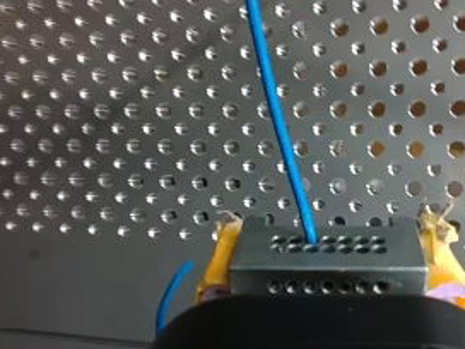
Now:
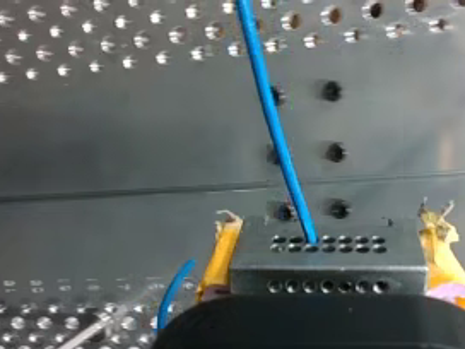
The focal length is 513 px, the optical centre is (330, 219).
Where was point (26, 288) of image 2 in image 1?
out of view
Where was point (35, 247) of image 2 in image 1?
out of view
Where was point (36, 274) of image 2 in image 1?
out of view
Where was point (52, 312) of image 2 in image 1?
out of view
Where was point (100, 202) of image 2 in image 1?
out of view
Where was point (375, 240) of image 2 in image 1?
on the gripper
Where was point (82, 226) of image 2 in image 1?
out of view
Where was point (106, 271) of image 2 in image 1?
out of view
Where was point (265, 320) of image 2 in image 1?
on the gripper
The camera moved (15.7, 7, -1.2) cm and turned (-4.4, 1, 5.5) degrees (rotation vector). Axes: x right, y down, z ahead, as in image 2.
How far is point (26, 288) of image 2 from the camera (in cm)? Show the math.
Same point in image 1: out of view, so can't triangulate
Depth by eye ≈ 34.8 cm
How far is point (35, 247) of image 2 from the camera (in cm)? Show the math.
Same point in image 1: out of view, so can't triangulate
Depth by eye ≈ 34.0 cm
